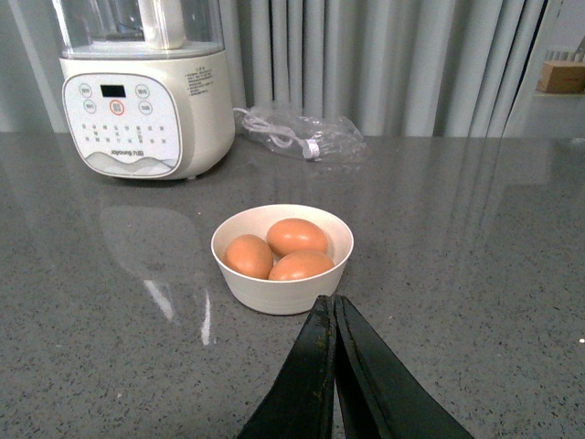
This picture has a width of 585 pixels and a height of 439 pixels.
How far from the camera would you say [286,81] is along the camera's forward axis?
68.5 centimetres

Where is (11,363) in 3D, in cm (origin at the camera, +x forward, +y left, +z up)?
(25.5, 19.9, -9.9)

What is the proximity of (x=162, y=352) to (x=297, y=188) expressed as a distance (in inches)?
11.97

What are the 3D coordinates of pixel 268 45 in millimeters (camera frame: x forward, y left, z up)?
(653, 45, 323)

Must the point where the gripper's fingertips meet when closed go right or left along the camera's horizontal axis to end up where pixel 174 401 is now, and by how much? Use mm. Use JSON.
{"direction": "left", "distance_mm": 84}

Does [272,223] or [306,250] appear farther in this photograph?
[272,223]

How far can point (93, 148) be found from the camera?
18.79 inches

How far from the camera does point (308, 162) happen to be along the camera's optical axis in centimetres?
60.2

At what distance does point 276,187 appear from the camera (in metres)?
0.515

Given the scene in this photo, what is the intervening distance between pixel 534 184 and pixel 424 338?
38.4cm

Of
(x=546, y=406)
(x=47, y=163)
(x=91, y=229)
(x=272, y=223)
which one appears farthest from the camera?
(x=47, y=163)

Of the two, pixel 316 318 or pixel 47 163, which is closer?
pixel 316 318

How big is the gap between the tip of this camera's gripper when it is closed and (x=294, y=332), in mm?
191

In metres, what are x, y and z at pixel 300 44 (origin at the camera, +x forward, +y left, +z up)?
(0.648, -0.012, 0.322)

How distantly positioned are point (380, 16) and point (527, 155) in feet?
1.155

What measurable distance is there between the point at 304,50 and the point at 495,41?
334 millimetres

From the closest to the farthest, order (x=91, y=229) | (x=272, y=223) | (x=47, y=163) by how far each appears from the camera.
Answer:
(x=272, y=223) → (x=91, y=229) → (x=47, y=163)

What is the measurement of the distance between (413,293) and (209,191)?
30.5 cm

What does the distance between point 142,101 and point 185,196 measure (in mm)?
128

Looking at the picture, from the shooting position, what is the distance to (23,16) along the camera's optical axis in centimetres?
63.7

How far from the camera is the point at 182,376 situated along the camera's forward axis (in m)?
0.246

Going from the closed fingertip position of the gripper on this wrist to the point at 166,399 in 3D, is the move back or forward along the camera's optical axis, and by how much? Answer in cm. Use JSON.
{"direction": "forward", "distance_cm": 13.1}

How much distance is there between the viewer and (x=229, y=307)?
304mm

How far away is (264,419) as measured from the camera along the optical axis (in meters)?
0.059

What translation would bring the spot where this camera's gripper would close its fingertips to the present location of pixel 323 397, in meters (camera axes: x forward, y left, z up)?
(-0.037, 0.003, -0.008)

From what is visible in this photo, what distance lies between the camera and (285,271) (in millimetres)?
280

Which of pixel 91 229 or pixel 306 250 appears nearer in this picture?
pixel 306 250
